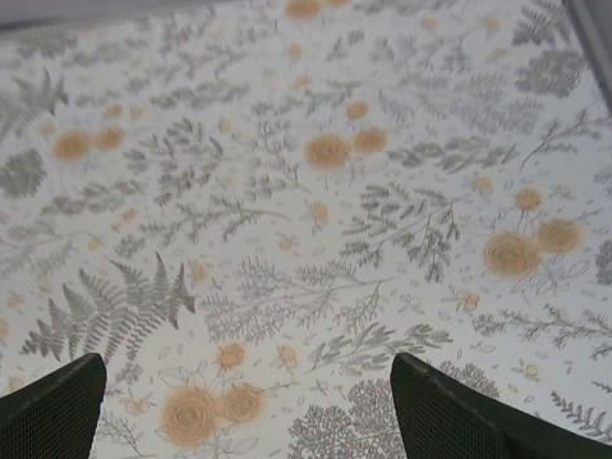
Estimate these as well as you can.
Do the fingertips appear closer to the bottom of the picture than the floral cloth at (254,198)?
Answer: yes
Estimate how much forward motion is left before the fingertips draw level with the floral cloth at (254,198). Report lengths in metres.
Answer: 0.281
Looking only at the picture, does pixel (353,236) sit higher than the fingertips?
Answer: yes
